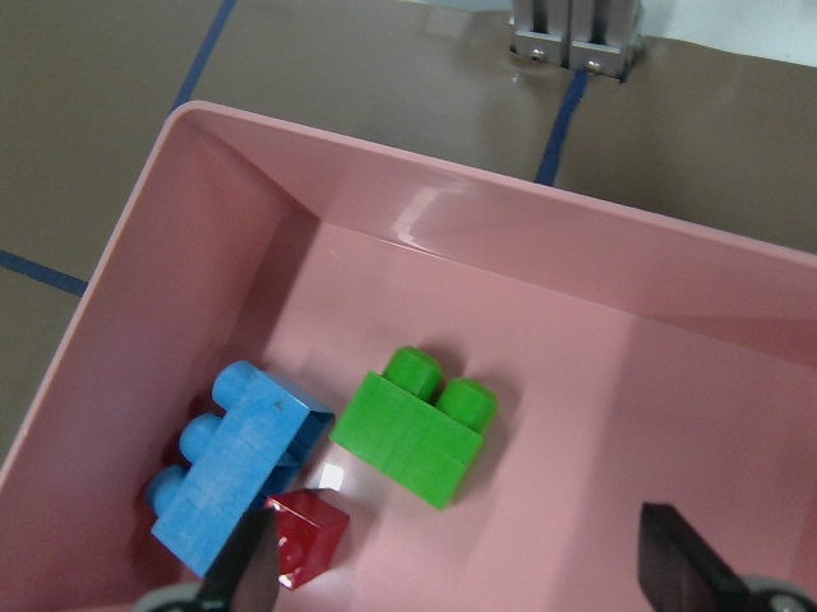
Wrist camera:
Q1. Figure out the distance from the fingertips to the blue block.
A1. ~15.9 cm

